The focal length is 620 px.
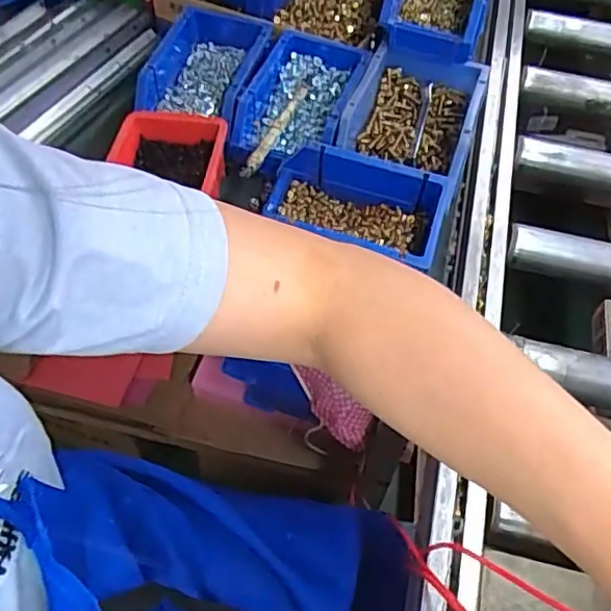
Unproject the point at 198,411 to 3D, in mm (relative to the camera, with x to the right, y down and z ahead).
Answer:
(-151, 150, 894)

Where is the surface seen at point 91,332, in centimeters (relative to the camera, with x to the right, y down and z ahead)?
(-8.9, 1.1, 26.5)

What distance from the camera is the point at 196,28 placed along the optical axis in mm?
687

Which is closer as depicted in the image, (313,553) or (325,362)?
(325,362)

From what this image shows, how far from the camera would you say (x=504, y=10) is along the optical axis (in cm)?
99.5

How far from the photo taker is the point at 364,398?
0.308 m

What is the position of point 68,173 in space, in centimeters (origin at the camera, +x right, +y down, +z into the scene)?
(-9.4, -5.2, 24.8)

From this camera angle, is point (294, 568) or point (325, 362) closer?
point (325, 362)

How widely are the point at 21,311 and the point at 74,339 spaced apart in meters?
0.030

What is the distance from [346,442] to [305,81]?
40.6 centimetres

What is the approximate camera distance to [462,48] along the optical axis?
2.018 feet

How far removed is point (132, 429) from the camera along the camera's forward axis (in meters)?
0.875

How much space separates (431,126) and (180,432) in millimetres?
529

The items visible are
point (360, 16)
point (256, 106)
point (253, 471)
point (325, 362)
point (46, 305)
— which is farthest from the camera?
point (253, 471)

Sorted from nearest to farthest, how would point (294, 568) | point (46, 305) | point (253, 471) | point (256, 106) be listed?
1. point (46, 305)
2. point (294, 568)
3. point (256, 106)
4. point (253, 471)

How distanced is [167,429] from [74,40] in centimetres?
50.9

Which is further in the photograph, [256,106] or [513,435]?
[256,106]

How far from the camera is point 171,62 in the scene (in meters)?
0.680

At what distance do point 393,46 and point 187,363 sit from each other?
1.700ft

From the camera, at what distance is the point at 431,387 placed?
280mm

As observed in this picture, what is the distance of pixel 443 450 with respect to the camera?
11.21 inches

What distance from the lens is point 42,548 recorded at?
0.268 metres

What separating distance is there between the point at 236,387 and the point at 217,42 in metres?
0.444
